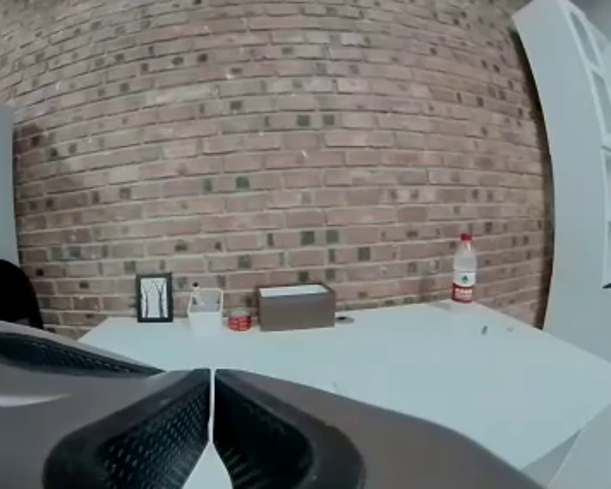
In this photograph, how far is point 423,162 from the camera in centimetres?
85.2

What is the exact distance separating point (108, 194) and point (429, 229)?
3.367ft

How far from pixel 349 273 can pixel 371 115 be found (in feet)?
1.607

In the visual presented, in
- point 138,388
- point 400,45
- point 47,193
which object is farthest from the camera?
point 400,45

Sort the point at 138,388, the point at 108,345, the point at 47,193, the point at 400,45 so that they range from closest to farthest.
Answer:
the point at 138,388
the point at 108,345
the point at 47,193
the point at 400,45

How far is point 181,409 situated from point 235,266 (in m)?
0.681

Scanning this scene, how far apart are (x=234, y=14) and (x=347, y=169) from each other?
61.6cm

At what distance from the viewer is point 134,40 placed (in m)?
0.585

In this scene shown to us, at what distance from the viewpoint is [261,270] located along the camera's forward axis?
0.754 m

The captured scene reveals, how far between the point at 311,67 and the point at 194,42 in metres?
0.372

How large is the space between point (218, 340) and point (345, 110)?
0.749 meters

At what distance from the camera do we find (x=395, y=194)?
2.740 ft

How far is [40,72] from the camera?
0.495 metres

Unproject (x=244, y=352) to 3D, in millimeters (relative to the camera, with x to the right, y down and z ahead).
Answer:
(-125, 241, 538)

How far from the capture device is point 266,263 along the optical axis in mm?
756

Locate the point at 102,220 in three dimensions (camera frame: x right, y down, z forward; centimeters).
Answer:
(-60.3, -7.9, 61.9)

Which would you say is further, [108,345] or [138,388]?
[108,345]

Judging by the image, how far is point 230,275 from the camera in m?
0.733

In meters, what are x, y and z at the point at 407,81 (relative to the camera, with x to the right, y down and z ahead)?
(0.369, -0.532, 0.819)

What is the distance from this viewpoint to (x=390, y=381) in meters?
0.456

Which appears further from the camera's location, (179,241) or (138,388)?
(179,241)

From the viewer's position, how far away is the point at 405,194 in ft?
2.770

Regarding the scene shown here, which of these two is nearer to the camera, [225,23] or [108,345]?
[108,345]
